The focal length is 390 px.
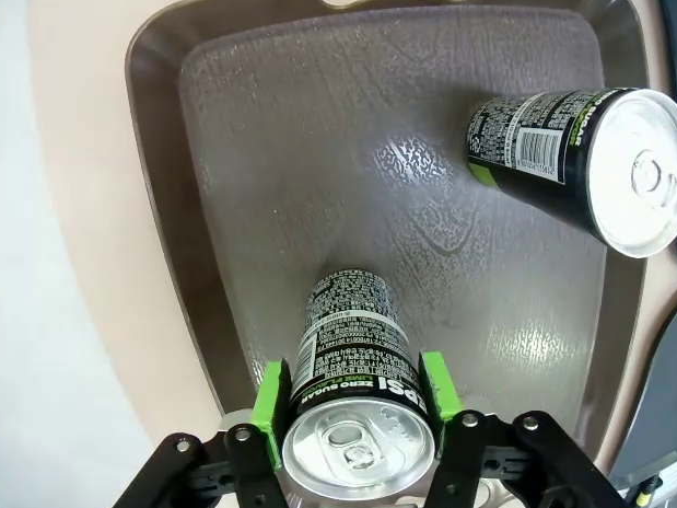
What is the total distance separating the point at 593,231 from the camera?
99 millimetres

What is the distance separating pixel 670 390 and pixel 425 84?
1.221 ft

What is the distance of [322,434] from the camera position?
11.1cm

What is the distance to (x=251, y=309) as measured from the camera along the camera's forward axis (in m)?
0.232

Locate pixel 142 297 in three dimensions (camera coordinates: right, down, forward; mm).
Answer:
(-126, 26, 231)

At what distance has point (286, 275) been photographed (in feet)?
0.738

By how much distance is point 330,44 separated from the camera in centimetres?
18.3

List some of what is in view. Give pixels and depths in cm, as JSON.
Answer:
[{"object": "soda can", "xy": [350, 341], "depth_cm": 13.3}]

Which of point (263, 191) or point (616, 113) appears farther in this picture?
point (263, 191)

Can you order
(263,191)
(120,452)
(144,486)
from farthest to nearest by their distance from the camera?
(120,452)
(263,191)
(144,486)

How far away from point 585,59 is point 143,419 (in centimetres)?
39.9

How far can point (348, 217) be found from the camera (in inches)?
8.41

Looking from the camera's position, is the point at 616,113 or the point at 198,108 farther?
the point at 198,108

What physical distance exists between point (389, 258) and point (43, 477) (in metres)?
0.467

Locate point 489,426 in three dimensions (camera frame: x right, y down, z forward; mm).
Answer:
(41, 46, 94)

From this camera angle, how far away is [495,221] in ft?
0.707

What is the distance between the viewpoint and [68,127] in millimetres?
192
